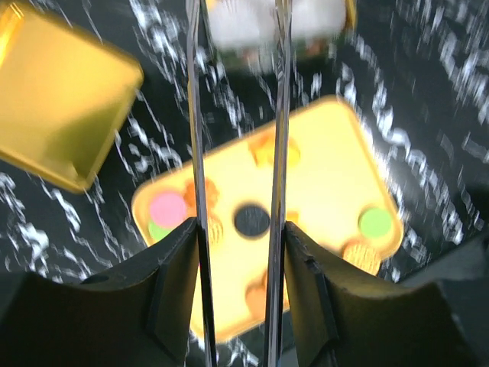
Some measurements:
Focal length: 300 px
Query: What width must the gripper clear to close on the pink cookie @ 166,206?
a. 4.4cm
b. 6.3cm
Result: a.
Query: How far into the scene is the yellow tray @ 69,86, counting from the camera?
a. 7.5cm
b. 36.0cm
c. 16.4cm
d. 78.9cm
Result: b.
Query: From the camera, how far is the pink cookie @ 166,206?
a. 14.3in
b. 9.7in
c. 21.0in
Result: a.
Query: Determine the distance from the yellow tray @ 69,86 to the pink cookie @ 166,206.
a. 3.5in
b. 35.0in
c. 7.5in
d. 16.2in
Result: c.
